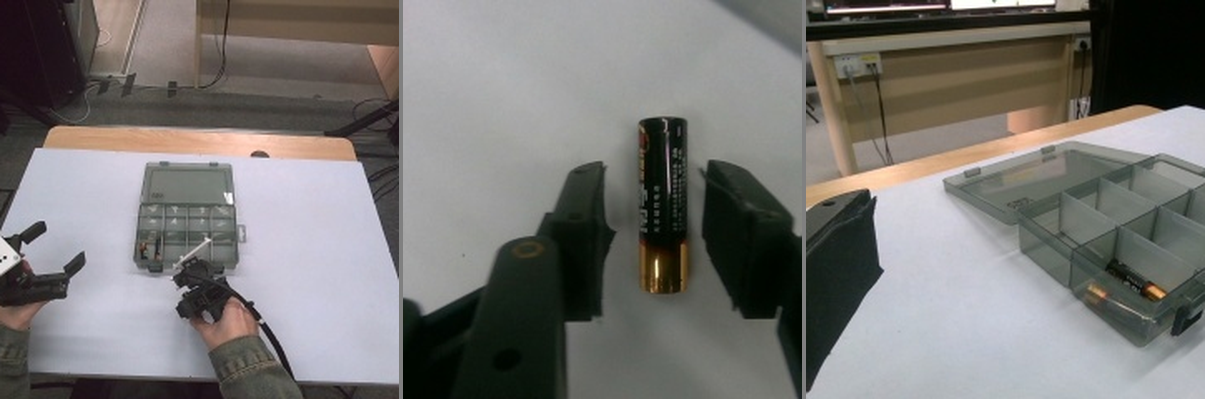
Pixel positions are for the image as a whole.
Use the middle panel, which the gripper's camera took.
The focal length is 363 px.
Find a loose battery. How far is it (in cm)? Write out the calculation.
Pixel: (661, 203)
Edge pixels: (662, 117), (664, 293)
Span in pixels = sqrt((664 - 662)**2 + (293 - 117)**2) = 176 px
True span ~ 4.9 cm
Distance = focal length * true span / span in pixels = 363 * 4.9 / 176 = 10.1 cm
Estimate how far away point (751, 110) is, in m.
0.109
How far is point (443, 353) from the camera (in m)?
0.062
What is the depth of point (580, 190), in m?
0.085
